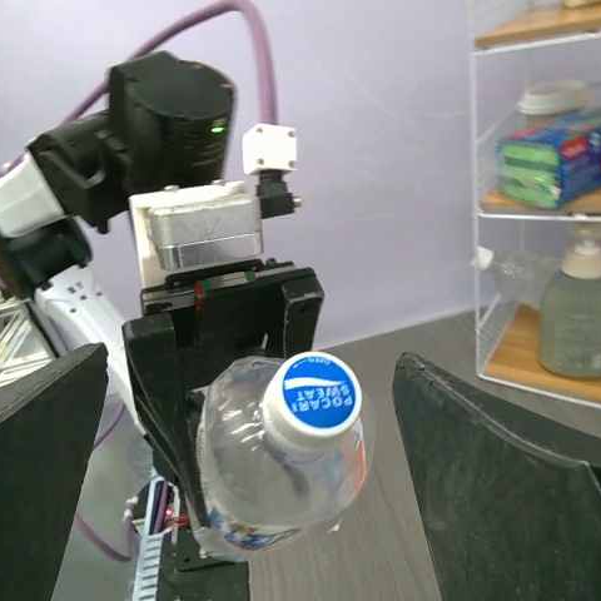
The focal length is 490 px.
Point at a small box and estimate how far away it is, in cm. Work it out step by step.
Position in the image: (552, 163)
Edge pixels: (562, 118), (586, 194)
Size in pixels = √((586 - 562)² + (194 - 118)²) = 80 px
Actual size ≈ 8.1 cm
Distance from the camera = focal length × actual size / size in pixels = 490 × 8.1 / 80 = 49.6 cm
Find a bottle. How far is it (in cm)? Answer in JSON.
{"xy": [286, 435], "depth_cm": 15.6}
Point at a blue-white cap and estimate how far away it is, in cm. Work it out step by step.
Position in the image: (313, 395)
Edge pixels: (278, 444), (343, 362)
Size in pixels = √((343 - 278)² + (444 - 362)²) = 105 px
Actual size ≈ 3.4 cm
Distance from the camera = focal length × actual size / size in pixels = 490 × 3.4 / 105 = 15.9 cm
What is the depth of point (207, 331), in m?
0.250
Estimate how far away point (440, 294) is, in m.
0.843
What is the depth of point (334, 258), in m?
0.803
